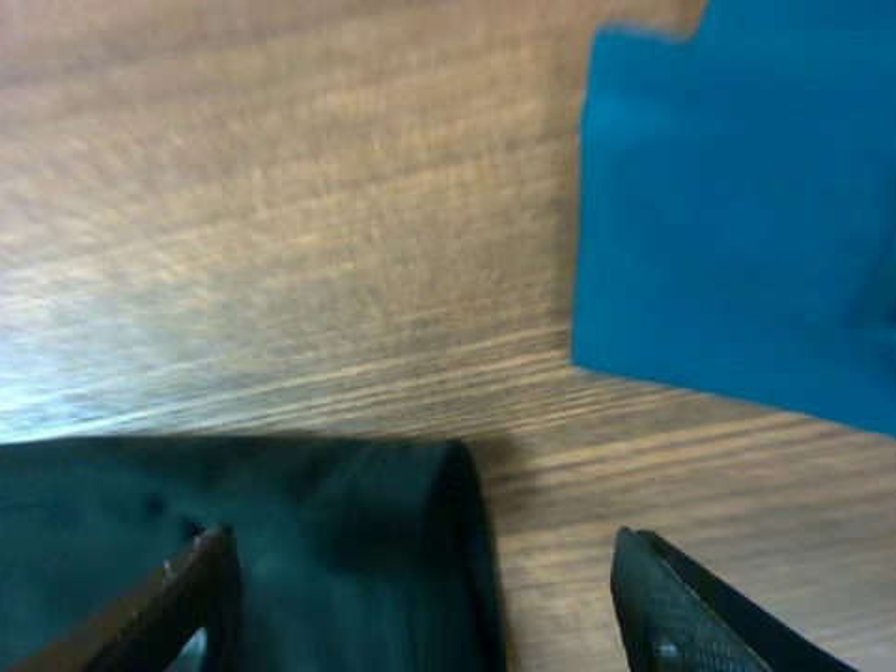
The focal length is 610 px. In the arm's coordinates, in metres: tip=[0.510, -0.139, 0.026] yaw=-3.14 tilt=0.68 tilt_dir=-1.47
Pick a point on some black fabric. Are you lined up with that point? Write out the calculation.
Black fabric: pixel (8, 532)
Going straight down, the gripper lands at: (453, 538)
Error right in the image ≈ -0.104 m
Error up in the image ≈ -0.001 m
Image right, in the arm's axes = (cos(yaw), sin(yaw)) = (cos(-3.14), sin(-3.14)) = (-1.000, -0.002)
Image up, in the arm's axes = (-sin(yaw), cos(yaw)) = (0.002, -1.000)
Move = error right × image right + error up × image up = -0.104 × (-1.000, -0.002) + (-0.001) × (0.002, -1.000) = (0.104, 0.001) m
Target = tip + move = (0.510, -0.139) + (0.104, 0.001) = (0.614, -0.138) m
Length of the move = √(0.104² + 0.001²) = 0.104 m
Lined up (within 0.02 m)? 0.104 ≥ 0.02, so no
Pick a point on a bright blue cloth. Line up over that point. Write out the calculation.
Bright blue cloth: pixel (809, 280)
Going straight down, the gripper lands at: (453, 538)
Error right in the image ≈ 0.074 m
Error up in the image ≈ 0.053 m
Image right, in the arm's axes = (cos(yaw), sin(yaw)) = (cos(-3.14), sin(-3.14)) = (-1.000, -0.002)
Image up, in the arm's axes = (-sin(yaw), cos(yaw)) = (0.002, -1.000)
Move = error right × image right + error up × image up = 0.074 × (-1.000, -0.002) + 0.053 × (0.002, -1.000) = (-0.074, -0.053) m
Target = tip + move = (0.510, -0.139) + (-0.074, -0.053) = (0.436, -0.192) m
Length of the move = √((-0.074)² + (-0.053)²) = 0.091 m
Lined up to begin with (within 0.02 m)? 0.091 ≥ 0.02, so no
